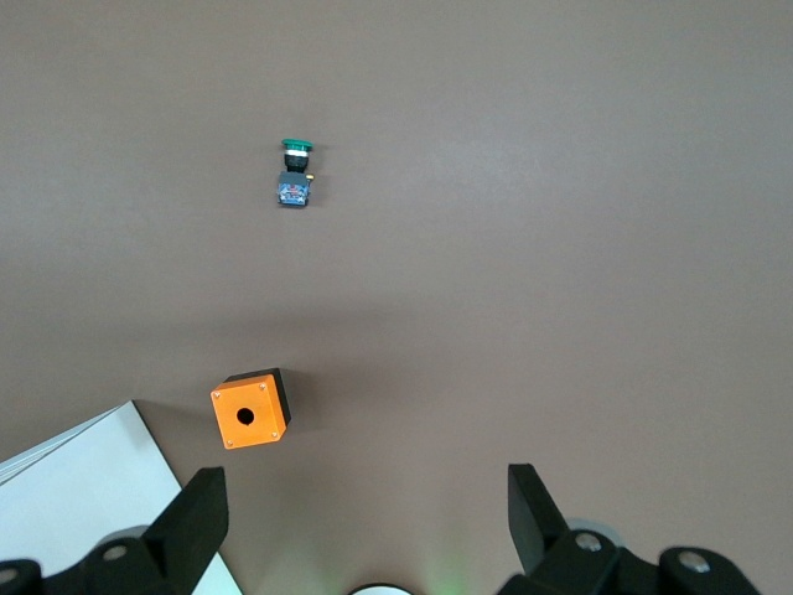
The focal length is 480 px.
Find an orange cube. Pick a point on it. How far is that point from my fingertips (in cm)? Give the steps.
Where the fingertips would meet: pixel (367, 474), depth ≈ 16.4 cm
Orange cube: pixel (252, 409), depth ≈ 59.2 cm
Ahead = object depth − fingertip depth = 59.2 − 16.4 = 42.8 cm
Right of the fingertips ≈ -17.1 cm
Down from the fingertips ≈ 7.7 cm
Distance = √(ahead² + right² + down²) = √(42.8² + (-17.1)² + 7.7²) = 46.7 cm
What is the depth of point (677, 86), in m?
0.580
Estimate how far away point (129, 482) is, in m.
0.577
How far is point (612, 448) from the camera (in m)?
0.656
